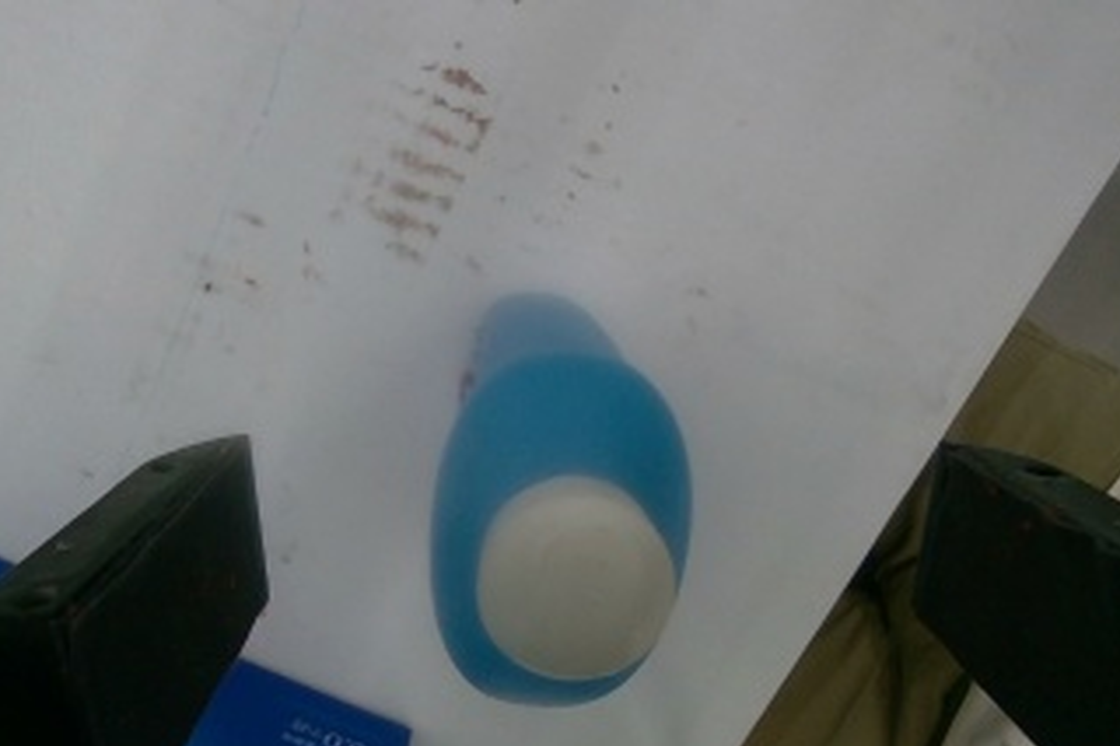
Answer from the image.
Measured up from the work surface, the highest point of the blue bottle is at 19.5 cm.
